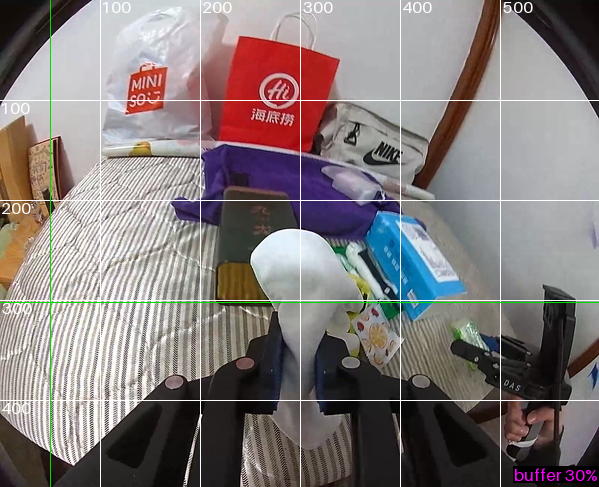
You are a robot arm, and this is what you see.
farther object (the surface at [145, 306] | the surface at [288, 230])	The surface at [145, 306].
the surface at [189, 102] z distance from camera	13 inches.
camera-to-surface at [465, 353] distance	7 inches.
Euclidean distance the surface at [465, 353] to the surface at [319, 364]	9 inches.
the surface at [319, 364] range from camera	3 inches.
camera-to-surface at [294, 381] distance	3 inches.
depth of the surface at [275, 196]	10 inches.
